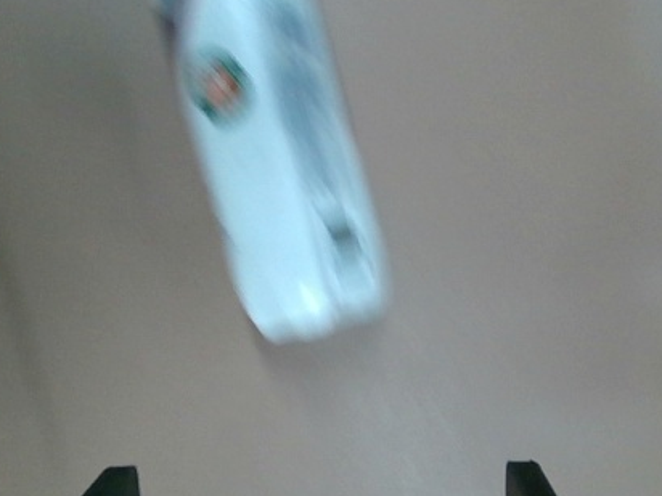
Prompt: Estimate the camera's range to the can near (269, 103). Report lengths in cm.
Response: about 29.3 centimeters

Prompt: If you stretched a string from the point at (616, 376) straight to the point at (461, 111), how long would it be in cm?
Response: about 17.5 centimeters

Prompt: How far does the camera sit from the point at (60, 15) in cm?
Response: about 33.1 centimeters

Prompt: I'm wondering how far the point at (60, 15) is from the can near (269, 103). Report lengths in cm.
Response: about 13.1 centimeters

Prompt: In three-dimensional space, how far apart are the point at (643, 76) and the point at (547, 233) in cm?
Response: about 10.7 centimeters

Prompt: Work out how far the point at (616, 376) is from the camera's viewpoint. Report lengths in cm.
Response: about 34.7 centimeters

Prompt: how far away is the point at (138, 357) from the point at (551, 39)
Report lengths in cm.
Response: about 28.7 centimeters

